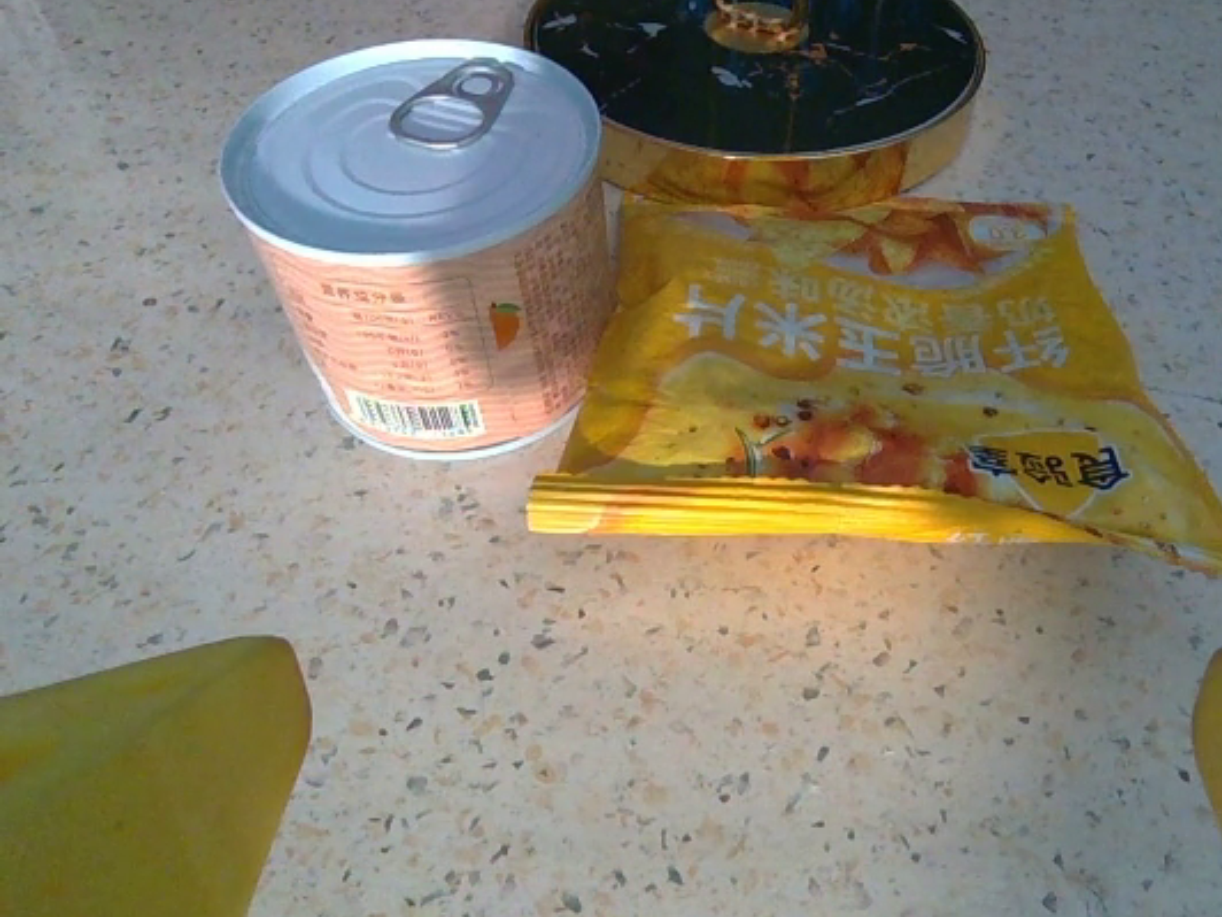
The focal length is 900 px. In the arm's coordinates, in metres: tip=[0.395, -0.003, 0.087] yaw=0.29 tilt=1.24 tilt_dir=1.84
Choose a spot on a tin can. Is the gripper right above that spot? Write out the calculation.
Tin can: at (426, 256)
Where the gripper would land: (717, 891)
Gap right in the image: about -0.057 m
Gap up in the image: about 0.084 m
Image right, in the arm's axes = (cos(yaw), sin(yaw)) = (cos(0.29), sin(0.29)) = (0.958, 0.286)
Image up, in the arm's axes = (-sin(yaw), cos(yaw)) = (-0.286, 0.958)
Move = gap right * image right + gap up * image up = -0.057 * (0.958, 0.286) + 0.084 * (-0.286, 0.958) = (-0.079, 0.064) m
New position = tip + move = (0.395, -0.003) + (-0.079, 0.064) = (0.316, 0.061) m
Length of the move = sqrt((-0.079)^2 + 0.064^2) = 0.102 m
Lined up (within 0.02 m)? 0.102 >= 0.02, so no
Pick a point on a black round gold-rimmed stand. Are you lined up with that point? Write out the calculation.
Black round gold-rimmed stand: at (759, 58)
Where the gripper would land: (717, 891)
Gap right in the image: about 0.005 m
Gap up in the image: about 0.234 m
Image right, in the arm's axes = (cos(yaw), sin(yaw)) = (cos(0.29), sin(0.29)) = (0.958, 0.286)
Image up, in the arm's axes = (-sin(yaw), cos(yaw)) = (-0.286, 0.958)
Move = gap right * image right + gap up * image up = 0.005 * (0.958, 0.286) + 0.234 * (-0.286, 0.958) = (-0.062, 0.226) m
New position = tip + move = (0.395, -0.003) + (-0.062, 0.226) = (0.333, 0.223) m
Length of the move = sqrt((-0.062)^2 + 0.226^2) = 0.234 m
Lined up (within 0.02 m)? 0.234 >= 0.02, so no
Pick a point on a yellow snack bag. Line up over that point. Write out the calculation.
Yellow snack bag: at (874, 394)
Where the gripper would land: (717, 891)
Gap right in the image: about 0.029 m
Gap up in the image: about 0.087 m
Image right, in the arm's axes = (cos(yaw), sin(yaw)) = (cos(0.29), sin(0.29)) = (0.958, 0.286)
Image up, in the arm's axes = (-sin(yaw), cos(yaw)) = (-0.286, 0.958)
Move = gap right * image right + gap up * image up = 0.029 * (0.958, 0.286) + 0.087 * (-0.286, 0.958) = (0.003, 0.092) m
New position = tip + move = (0.395, -0.003) + (0.003, 0.092) = (0.398, 0.089) m
Length of the move = sqrt(0.003^2 + 0.092^2) = 0.092 m
Lined up to begin with (within 0.02 m)? 0.092 >= 0.02, so no
